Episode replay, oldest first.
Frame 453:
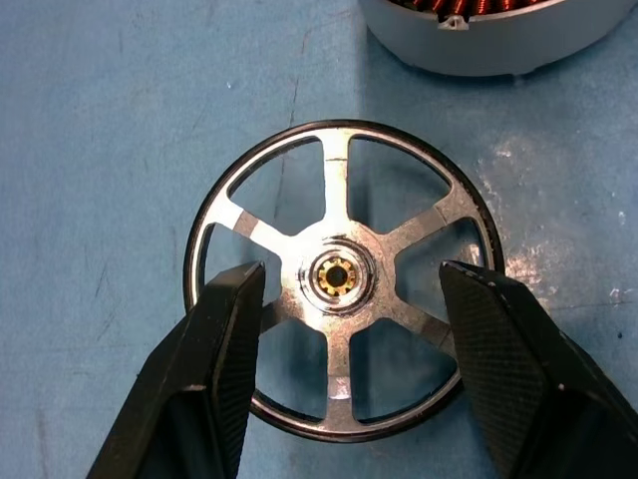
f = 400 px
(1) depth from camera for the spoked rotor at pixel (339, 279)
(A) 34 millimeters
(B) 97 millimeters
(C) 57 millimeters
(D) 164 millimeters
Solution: (B) 97 millimeters
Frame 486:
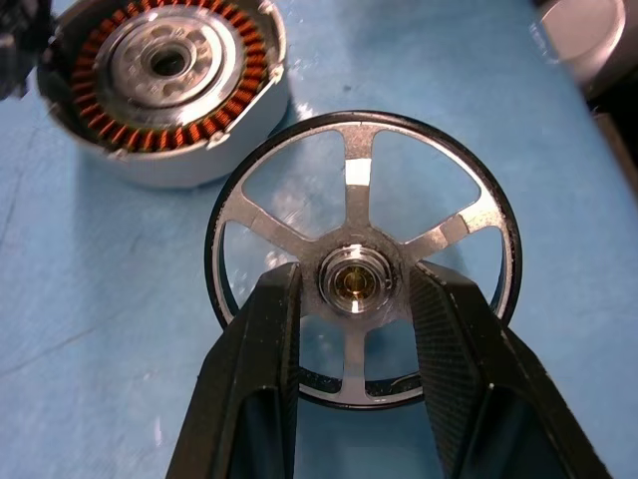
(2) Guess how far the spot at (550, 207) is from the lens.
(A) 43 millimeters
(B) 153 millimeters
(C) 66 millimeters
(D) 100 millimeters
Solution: (B) 153 millimeters
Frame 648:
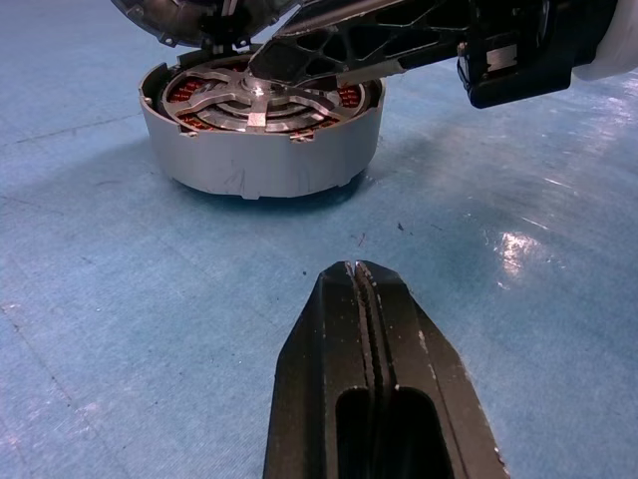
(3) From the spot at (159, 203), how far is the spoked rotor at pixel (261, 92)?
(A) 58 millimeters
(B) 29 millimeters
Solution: (A) 58 millimeters
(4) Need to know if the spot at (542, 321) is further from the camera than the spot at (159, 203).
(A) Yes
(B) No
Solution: (B) No
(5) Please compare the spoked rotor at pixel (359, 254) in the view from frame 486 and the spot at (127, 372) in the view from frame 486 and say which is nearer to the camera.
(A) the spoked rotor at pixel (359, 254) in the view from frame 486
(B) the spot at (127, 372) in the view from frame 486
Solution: (A) the spoked rotor at pixel (359, 254) in the view from frame 486
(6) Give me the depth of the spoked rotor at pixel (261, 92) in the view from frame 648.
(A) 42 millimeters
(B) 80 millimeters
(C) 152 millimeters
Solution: (C) 152 millimeters
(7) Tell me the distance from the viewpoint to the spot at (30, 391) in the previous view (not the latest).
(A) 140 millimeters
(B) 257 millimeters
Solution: (A) 140 millimeters
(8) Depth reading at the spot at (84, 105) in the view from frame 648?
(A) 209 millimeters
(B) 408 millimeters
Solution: (A) 209 millimeters
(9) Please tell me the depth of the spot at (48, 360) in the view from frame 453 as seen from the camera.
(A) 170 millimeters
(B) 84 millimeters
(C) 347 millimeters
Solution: (A) 170 millimeters
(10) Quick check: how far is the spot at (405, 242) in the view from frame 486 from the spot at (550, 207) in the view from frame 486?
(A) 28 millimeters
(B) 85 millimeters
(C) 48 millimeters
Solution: (B) 85 millimeters
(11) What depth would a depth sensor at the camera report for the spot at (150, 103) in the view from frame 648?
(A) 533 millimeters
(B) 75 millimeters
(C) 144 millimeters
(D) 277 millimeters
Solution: (C) 144 millimeters
